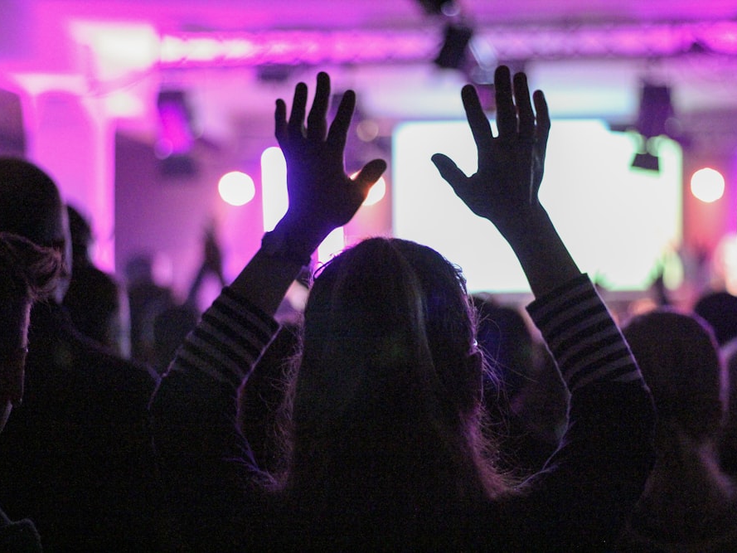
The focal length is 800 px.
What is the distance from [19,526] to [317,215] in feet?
1.48

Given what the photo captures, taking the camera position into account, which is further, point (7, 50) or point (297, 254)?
point (7, 50)

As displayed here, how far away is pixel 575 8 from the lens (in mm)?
6484

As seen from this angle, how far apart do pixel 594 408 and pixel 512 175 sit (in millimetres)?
260

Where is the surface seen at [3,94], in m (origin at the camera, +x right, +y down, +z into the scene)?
(-2.66, -1.32, 5.88)

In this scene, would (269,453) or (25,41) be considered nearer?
(269,453)

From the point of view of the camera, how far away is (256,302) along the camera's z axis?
2.86 ft

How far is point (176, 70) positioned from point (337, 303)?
6.26 metres

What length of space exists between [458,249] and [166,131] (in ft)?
10.2

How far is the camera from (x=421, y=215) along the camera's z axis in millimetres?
8530

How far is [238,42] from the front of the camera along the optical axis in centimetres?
676

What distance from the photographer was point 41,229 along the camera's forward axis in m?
1.25

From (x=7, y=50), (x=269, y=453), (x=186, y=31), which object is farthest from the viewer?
(x=186, y=31)

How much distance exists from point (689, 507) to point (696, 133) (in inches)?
363

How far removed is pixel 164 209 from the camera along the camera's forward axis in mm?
10114

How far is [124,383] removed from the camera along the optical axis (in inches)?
51.6

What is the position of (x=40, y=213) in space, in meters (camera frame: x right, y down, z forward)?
(-0.51, -0.10, 1.26)

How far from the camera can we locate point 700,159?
979 centimetres

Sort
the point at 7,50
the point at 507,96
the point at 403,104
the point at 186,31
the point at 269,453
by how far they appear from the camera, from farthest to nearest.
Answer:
the point at 403,104 > the point at 186,31 > the point at 7,50 > the point at 269,453 > the point at 507,96

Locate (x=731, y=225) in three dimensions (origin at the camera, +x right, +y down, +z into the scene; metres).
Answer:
(4.48, -0.63, 9.79)

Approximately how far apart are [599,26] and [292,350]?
568 cm

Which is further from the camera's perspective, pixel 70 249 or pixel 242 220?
pixel 242 220

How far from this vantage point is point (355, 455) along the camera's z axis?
2.59 feet
